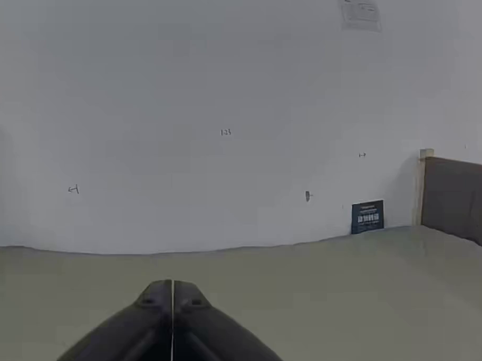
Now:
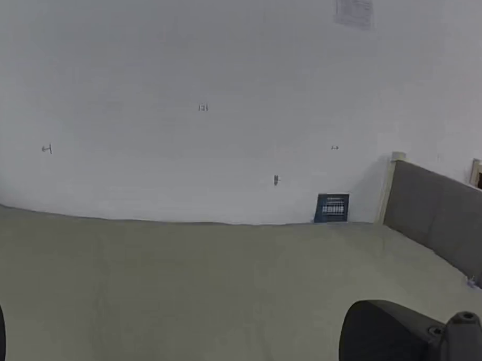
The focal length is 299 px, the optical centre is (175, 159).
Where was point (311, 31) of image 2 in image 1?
[321, 41]
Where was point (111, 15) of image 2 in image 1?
[123, 50]
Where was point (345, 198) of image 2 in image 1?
[379, 205]
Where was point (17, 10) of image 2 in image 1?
[31, 55]
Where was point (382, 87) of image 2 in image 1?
[399, 86]
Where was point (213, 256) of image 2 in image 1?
[253, 280]
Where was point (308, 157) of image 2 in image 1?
[337, 168]
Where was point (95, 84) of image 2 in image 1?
[115, 120]
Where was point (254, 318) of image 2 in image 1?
[302, 337]
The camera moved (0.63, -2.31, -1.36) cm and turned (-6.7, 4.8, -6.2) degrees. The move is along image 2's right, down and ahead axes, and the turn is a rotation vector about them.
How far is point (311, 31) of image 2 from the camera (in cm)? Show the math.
Same point in image 1: (321, 41)
Lens distortion: too large to triangulate
Depth ≈ 110.1 cm
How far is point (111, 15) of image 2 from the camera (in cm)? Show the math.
Same point in image 1: (123, 50)
Lens distortion: too large to triangulate
Depth ≈ 106.5 cm
